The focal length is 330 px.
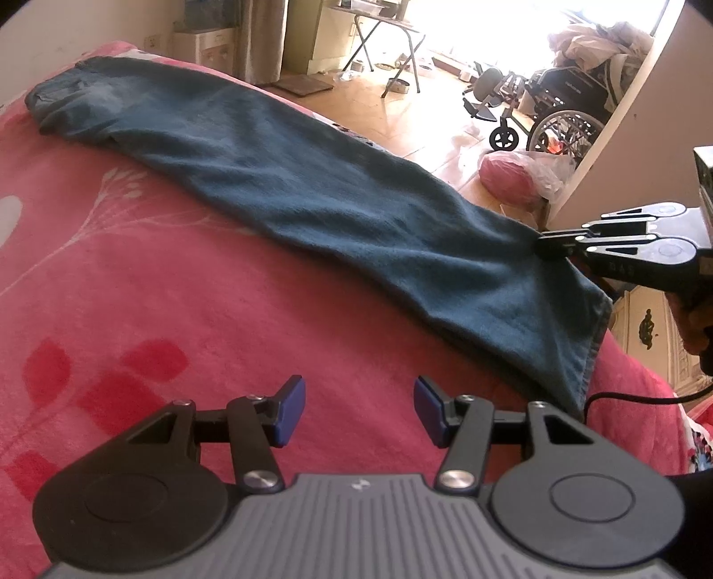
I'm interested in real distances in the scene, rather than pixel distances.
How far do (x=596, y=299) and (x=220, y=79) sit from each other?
1.668 feet

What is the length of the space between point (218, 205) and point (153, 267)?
77 mm

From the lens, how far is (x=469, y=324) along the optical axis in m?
0.231

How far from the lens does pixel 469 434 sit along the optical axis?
0.080 meters

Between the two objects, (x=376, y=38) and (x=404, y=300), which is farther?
(x=376, y=38)

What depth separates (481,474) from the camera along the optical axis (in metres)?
0.063

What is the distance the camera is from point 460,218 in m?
0.287

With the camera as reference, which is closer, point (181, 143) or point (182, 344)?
point (182, 344)

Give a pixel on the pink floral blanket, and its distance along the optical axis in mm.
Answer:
(179, 290), 206 mm

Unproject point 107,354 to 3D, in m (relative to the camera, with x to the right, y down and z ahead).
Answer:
(-0.160, 0.030, 0.167)

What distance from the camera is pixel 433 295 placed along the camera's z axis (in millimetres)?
244

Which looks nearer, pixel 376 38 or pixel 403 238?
pixel 403 238

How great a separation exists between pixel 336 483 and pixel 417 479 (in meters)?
0.016

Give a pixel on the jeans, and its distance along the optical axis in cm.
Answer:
[313,195], 27.2 cm

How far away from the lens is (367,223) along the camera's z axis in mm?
260

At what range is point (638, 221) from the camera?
0.620 ft

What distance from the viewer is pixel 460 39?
1.940 metres

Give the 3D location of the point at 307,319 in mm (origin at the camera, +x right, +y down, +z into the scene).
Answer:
(-35, 7, 220)

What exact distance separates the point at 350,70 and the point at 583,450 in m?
2.155
